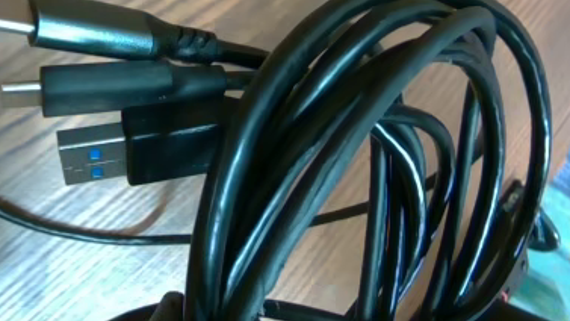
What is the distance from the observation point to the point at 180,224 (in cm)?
24.9

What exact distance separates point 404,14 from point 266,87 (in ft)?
0.11

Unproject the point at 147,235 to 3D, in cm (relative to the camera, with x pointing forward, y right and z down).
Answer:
(23.6, -6.8, 3.7)

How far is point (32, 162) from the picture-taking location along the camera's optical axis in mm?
190

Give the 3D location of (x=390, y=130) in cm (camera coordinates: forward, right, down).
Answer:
(11.8, 2.4, -0.7)

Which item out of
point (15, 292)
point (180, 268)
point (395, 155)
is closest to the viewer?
point (395, 155)

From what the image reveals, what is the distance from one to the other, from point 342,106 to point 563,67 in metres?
0.53

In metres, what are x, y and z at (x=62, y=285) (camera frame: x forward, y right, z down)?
(0.211, -0.100, 0.056)

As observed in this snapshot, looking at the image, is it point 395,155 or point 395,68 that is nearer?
point 395,68

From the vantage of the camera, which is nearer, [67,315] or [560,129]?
[67,315]

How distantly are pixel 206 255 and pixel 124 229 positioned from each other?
0.17 meters

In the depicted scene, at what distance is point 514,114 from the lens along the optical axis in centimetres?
47.0

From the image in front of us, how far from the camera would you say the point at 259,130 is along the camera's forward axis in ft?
0.26

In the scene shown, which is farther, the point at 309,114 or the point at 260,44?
the point at 260,44

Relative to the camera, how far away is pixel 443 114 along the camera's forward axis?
399mm

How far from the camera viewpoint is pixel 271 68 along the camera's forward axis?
3.16 inches

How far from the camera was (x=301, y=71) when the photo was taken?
84 mm

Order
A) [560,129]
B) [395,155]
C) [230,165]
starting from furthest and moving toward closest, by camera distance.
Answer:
1. [560,129]
2. [395,155]
3. [230,165]

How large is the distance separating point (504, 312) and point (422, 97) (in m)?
0.17

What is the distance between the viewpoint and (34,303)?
0.669 ft

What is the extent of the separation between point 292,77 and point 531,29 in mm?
452

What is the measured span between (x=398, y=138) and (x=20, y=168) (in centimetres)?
14.9

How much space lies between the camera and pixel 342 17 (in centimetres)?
8.8
